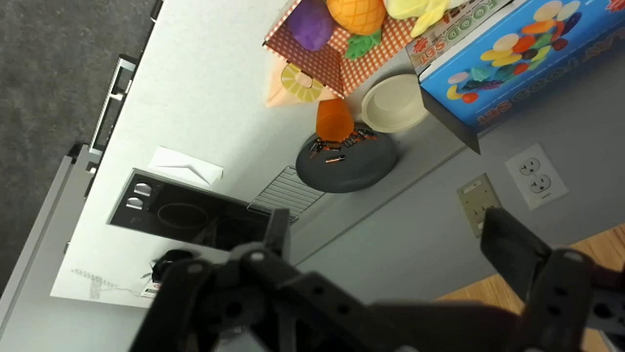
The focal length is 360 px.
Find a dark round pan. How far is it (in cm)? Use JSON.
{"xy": [350, 175], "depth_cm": 95.8}
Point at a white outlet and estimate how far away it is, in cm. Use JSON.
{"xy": [537, 179], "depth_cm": 64.3}
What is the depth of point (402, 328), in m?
0.09
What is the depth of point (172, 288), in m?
0.10
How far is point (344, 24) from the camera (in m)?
0.55
